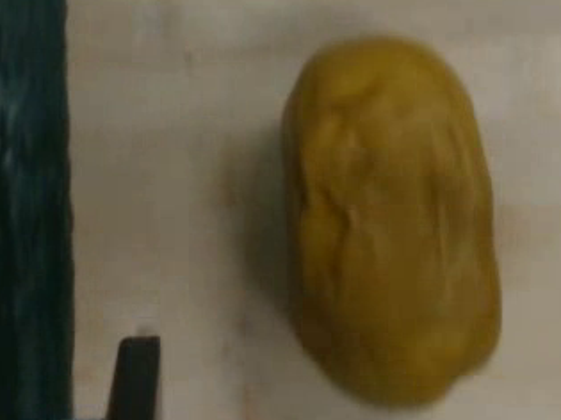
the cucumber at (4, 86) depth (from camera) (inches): 10.9
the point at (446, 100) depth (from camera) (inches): 10.5
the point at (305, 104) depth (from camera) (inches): 10.7
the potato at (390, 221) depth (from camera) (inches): 10.1
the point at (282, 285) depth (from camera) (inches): 12.0
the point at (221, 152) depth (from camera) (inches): 12.2
